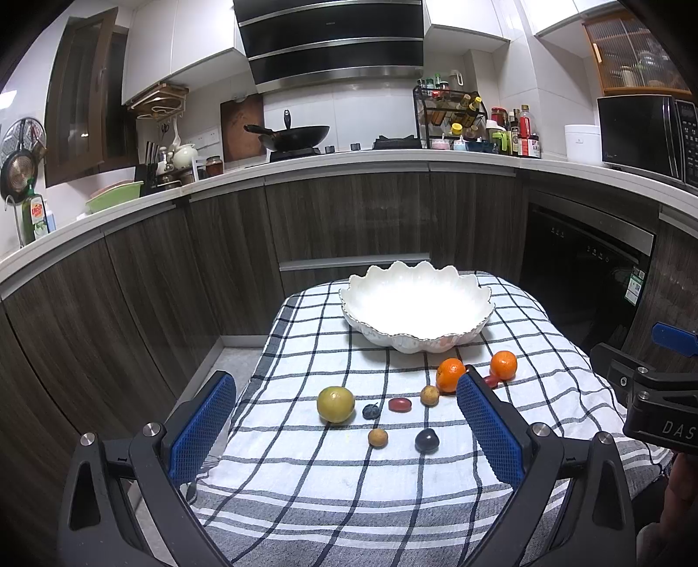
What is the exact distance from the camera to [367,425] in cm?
30.2

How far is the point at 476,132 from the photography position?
984 mm

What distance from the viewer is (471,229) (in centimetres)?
89.3

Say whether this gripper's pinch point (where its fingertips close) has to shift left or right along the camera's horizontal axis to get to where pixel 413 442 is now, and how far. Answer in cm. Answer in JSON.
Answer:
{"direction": "right", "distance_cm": 7.8}

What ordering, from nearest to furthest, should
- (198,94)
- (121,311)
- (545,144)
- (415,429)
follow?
(415,429)
(121,311)
(545,144)
(198,94)

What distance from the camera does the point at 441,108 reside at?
963mm

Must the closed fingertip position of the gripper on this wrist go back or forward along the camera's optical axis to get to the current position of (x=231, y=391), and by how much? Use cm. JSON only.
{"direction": "back", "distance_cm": 3.1}

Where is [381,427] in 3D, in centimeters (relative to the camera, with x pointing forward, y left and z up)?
(29.7, -4.4, -15.8)

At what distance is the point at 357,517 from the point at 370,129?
1.487 meters

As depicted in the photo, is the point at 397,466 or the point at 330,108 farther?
the point at 330,108

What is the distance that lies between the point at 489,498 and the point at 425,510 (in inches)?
2.64

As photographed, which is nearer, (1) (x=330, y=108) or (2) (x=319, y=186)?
(2) (x=319, y=186)

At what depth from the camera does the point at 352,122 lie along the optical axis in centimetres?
118.8

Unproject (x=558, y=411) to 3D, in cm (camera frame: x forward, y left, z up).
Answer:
(24.3, -27.7, -14.9)

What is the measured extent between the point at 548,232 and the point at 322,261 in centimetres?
82.5

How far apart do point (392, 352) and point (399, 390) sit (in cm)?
8.5

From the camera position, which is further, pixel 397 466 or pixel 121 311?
pixel 121 311

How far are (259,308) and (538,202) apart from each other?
1171 millimetres

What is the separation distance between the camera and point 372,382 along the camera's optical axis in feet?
1.217

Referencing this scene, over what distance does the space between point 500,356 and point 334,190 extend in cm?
74.1

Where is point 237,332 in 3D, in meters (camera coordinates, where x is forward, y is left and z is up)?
(1.174, 0.500, -0.164)

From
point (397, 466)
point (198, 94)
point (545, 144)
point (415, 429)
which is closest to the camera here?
point (397, 466)

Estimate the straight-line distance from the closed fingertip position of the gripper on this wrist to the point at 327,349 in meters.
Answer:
0.320

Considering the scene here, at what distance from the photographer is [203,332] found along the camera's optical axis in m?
1.048

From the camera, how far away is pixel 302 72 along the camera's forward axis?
95.2cm

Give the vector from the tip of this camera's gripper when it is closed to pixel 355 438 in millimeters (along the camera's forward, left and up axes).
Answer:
(155, -12, -132)

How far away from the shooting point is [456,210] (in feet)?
2.838
